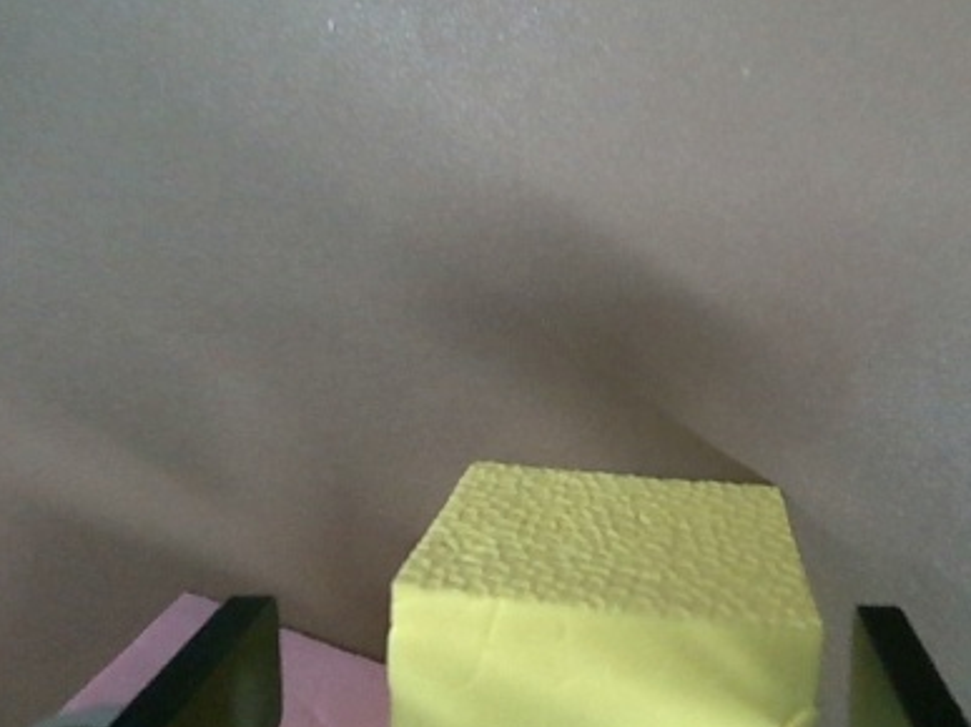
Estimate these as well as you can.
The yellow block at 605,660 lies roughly 3.3 centimeters from the fingertips.
